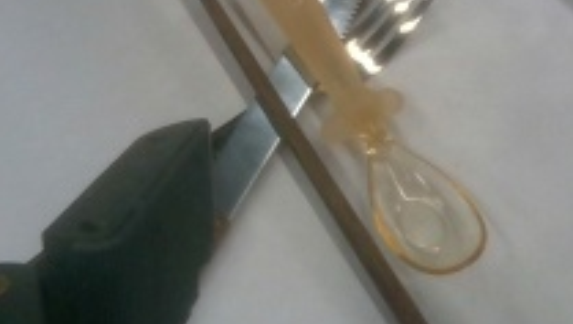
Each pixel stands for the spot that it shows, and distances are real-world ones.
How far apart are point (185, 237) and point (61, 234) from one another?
23mm

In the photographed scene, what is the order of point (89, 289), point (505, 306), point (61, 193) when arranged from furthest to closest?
point (61, 193) > point (505, 306) > point (89, 289)

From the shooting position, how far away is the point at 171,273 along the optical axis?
8.5 cm

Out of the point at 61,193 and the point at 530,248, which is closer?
the point at 530,248

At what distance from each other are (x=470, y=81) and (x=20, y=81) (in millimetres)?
151

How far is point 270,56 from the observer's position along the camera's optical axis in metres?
0.202

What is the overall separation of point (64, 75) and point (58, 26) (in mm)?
21

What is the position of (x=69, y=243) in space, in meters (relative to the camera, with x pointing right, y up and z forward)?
(-0.023, -0.009, 0.069)

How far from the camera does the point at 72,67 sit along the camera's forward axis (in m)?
0.210

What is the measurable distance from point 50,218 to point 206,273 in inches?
2.03

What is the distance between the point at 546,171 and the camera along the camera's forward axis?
0.175m

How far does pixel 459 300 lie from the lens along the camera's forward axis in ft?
0.542

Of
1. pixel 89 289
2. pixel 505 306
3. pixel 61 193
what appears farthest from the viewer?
pixel 61 193

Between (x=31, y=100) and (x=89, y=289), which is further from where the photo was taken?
(x=31, y=100)

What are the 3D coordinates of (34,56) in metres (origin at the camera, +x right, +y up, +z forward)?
(-0.086, 0.037, 0.214)

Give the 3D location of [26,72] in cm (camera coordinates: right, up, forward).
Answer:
(-8.8, 3.1, 21.2)

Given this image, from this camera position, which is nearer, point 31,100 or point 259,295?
point 259,295

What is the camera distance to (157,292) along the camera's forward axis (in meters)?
0.080

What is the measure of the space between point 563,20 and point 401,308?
0.113 meters

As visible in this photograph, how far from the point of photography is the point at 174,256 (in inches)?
3.37

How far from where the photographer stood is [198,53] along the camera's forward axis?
0.206 meters

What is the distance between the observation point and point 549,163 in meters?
0.176

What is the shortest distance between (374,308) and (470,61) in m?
0.086
